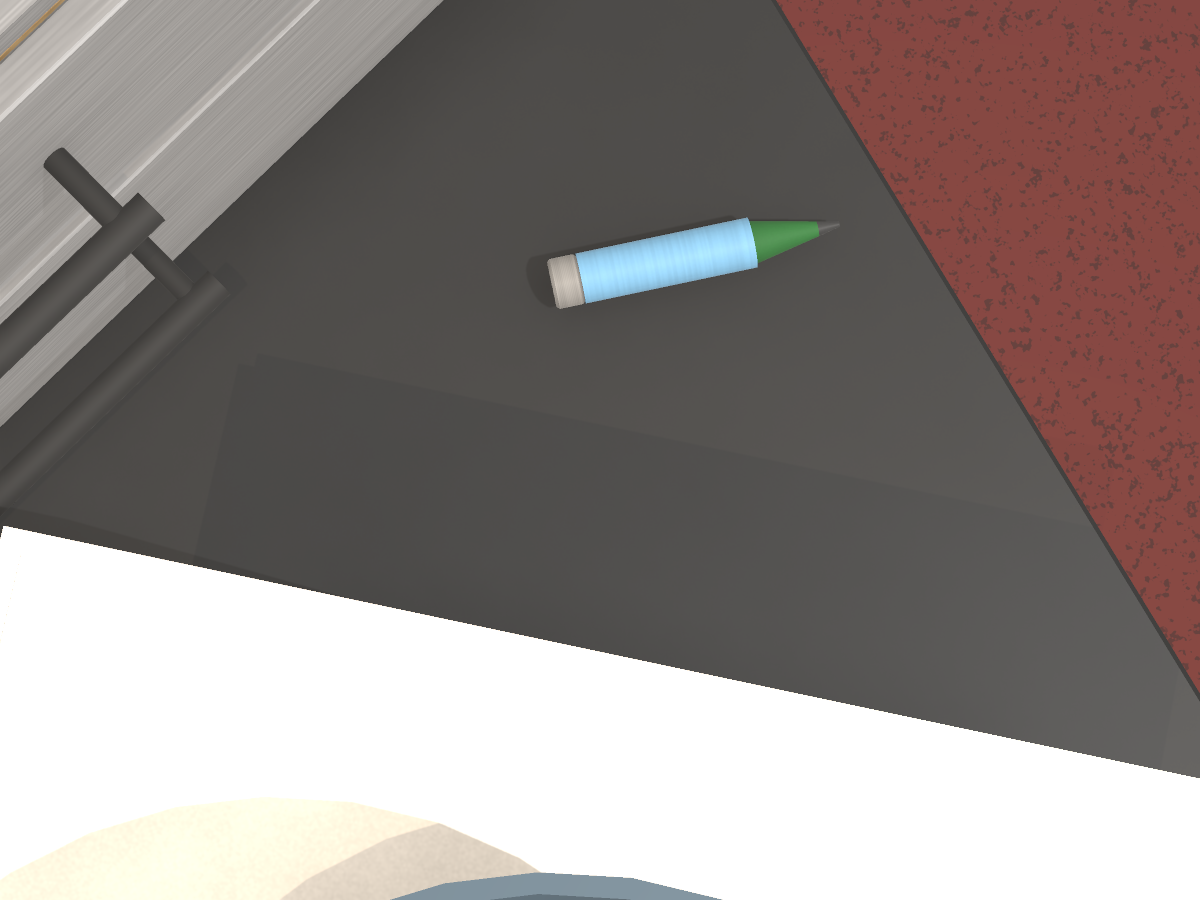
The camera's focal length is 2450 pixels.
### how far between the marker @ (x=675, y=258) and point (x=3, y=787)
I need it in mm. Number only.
499

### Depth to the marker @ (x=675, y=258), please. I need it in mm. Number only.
860

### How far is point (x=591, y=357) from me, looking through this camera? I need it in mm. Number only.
874

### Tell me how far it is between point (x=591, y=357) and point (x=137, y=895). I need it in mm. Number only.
501

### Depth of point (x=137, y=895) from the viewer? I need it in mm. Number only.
389

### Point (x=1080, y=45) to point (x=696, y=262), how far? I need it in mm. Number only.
775

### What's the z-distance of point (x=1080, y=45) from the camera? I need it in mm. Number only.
1561

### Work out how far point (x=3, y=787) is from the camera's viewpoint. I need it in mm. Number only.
391

